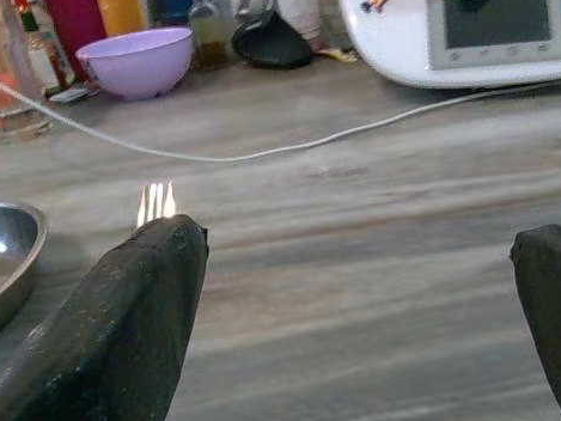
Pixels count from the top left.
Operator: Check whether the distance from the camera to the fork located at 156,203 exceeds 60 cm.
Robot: no
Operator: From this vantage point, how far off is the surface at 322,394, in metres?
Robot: 0.189
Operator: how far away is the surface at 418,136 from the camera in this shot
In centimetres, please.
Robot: 38.5
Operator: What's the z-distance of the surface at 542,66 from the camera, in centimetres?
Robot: 40.5
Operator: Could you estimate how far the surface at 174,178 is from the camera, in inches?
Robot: 15.3
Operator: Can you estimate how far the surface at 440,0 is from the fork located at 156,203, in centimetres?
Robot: 31.2
